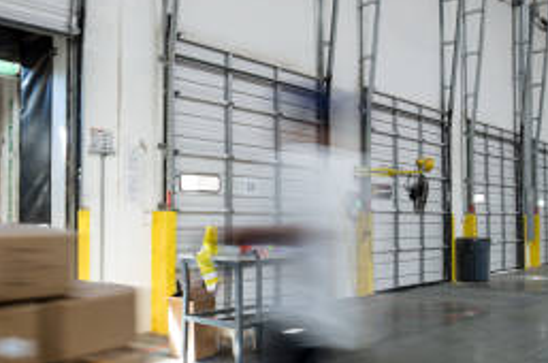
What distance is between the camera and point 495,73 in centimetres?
1350

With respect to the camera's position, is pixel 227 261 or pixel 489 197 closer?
pixel 227 261

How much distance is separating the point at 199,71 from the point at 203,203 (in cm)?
148

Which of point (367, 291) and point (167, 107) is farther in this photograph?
point (367, 291)

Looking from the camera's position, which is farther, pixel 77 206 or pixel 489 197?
pixel 489 197

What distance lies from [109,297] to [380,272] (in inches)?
285

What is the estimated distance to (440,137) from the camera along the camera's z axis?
11304mm

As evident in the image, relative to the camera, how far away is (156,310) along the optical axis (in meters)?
5.54

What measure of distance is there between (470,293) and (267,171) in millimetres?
4159

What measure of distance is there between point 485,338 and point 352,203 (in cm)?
400

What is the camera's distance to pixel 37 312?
2.62m

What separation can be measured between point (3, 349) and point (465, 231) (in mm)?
10313

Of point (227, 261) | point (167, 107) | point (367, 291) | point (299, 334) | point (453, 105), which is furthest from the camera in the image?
point (453, 105)

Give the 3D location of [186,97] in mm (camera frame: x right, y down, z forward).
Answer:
(-988, -911, 6278)

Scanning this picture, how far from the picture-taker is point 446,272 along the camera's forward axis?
11272 millimetres

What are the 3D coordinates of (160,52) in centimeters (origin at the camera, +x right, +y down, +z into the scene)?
(-120, -133, 595)

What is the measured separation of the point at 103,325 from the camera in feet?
9.55

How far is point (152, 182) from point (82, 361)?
3.06m

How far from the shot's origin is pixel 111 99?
5371 millimetres

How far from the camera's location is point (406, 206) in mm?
10366

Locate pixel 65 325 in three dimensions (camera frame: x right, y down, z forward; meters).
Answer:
(-1.03, 0.71, 2.70)

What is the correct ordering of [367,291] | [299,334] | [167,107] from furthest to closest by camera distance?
[367,291] > [167,107] > [299,334]

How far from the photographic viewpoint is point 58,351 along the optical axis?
269 centimetres
